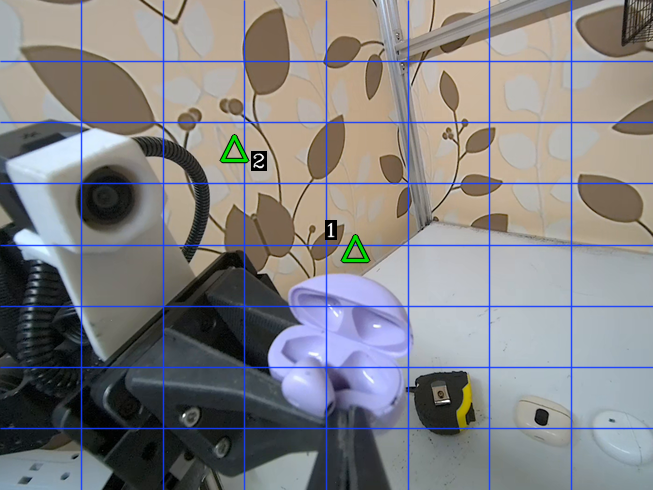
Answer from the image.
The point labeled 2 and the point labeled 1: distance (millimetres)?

I'd say 374 millimetres.

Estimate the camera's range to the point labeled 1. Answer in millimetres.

Roughly 819 millimetres.

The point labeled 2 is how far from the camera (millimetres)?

The point labeled 2 sits about 608 millimetres away.

